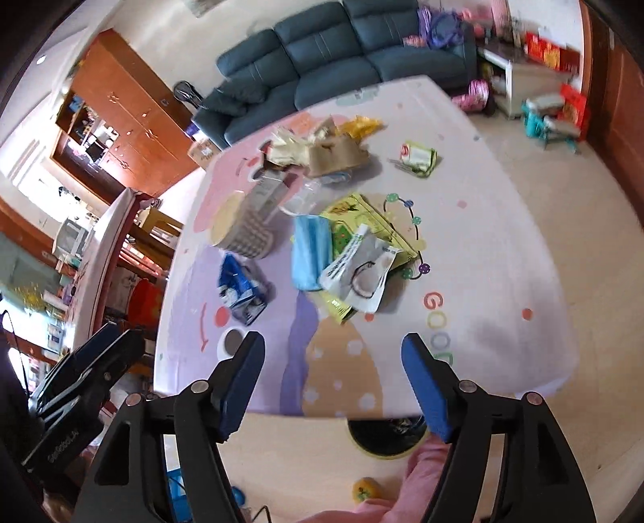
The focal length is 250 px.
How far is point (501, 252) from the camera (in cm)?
23.2
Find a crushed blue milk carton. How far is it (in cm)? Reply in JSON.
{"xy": [242, 293], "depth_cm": 32.2}
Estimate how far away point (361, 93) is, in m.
0.488
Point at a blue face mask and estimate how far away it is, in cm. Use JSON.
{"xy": [312, 256], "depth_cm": 27.8}
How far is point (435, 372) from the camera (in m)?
0.083
